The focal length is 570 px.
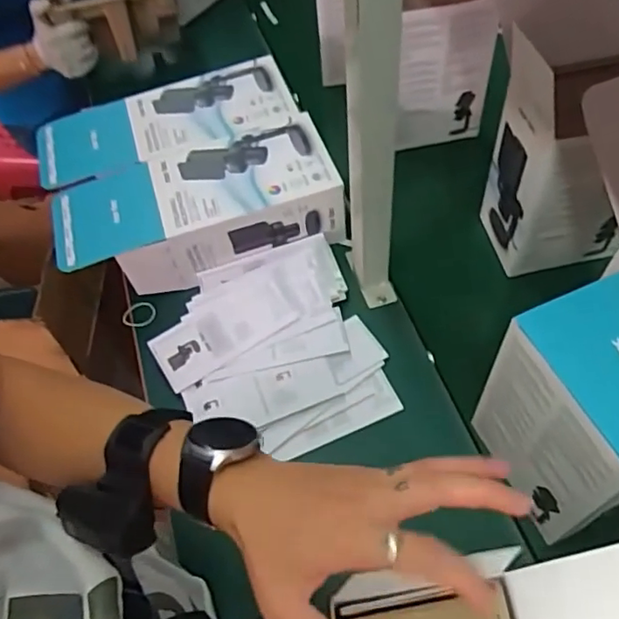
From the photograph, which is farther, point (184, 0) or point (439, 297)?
point (184, 0)

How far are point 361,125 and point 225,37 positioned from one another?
513 mm

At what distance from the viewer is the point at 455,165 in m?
0.962

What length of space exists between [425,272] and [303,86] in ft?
1.357

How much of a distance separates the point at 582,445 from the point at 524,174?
13.70 inches

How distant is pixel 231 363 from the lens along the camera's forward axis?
0.721 meters

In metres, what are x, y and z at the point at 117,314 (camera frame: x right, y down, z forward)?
(-0.415, 0.010, 1.241)

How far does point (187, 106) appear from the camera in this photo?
0.846 meters

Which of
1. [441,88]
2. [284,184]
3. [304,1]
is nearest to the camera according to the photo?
[284,184]

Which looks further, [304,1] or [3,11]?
[304,1]

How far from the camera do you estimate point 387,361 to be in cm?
71.3

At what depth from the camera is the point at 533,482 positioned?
56.6 centimetres

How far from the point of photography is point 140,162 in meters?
0.785

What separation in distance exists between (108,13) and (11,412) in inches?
31.51

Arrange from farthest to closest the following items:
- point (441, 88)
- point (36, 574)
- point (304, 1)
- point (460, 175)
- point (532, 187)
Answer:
1. point (304, 1)
2. point (460, 175)
3. point (441, 88)
4. point (532, 187)
5. point (36, 574)

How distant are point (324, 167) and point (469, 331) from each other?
1.461ft

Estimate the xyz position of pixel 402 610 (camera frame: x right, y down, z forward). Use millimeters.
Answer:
(61, 196, 374)

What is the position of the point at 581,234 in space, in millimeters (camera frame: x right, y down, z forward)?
(346, -95, 728)

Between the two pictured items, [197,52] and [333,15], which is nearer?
[333,15]

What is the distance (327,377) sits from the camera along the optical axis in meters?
0.699

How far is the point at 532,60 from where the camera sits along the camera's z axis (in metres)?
0.624

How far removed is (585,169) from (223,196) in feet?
1.404

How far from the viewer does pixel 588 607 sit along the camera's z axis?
325mm
